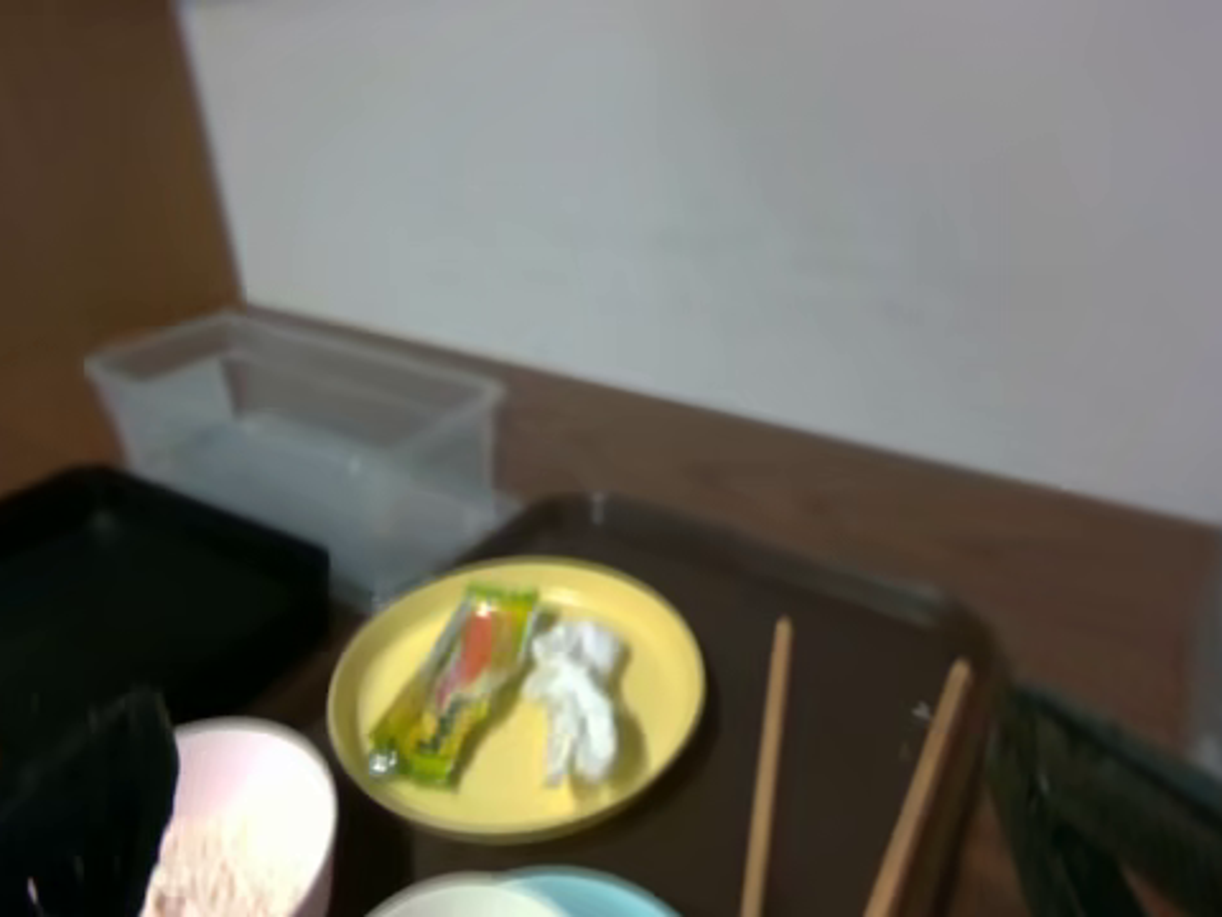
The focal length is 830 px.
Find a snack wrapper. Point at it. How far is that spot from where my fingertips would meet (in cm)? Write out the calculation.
Where the fingertips would meet: pixel (563, 758), depth ≈ 9.5 cm
Snack wrapper: pixel (423, 734), depth ≈ 39.6 cm
Forward = object depth - fingertip depth = 39.6 - 9.5 = 30.1 cm
Right of the fingertips ≈ -6.8 cm
Down from the fingertips ≈ 9.9 cm
Distance = √(forward² + right² + down²) = √(30.1² + (-6.8)² + 9.9²) = 32.4 cm
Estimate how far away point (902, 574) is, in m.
0.500
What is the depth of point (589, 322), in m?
0.754
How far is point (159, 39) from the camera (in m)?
0.912
